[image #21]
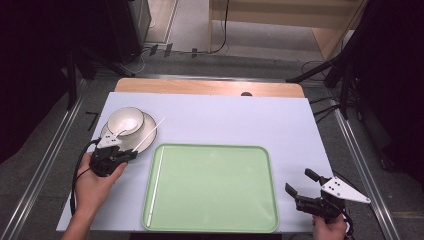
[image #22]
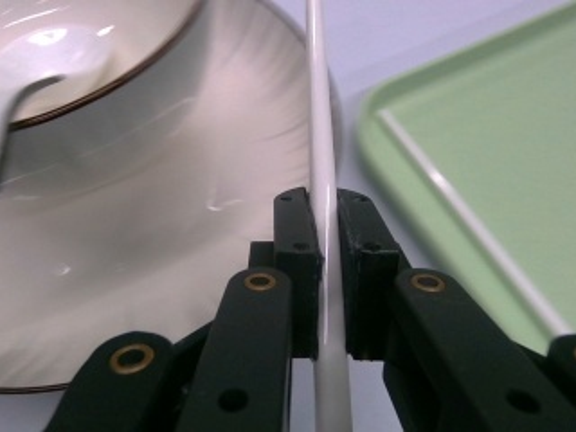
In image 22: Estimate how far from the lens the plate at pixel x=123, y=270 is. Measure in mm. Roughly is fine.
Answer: 141mm
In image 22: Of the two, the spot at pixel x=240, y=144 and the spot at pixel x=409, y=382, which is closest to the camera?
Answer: The spot at pixel x=409, y=382
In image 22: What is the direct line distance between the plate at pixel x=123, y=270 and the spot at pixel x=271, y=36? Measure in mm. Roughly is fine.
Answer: 113mm
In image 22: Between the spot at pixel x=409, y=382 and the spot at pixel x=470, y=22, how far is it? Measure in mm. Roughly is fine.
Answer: 228mm
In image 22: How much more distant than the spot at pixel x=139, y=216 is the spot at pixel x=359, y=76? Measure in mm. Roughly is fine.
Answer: 47mm
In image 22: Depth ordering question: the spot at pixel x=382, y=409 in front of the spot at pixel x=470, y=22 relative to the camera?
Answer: Yes
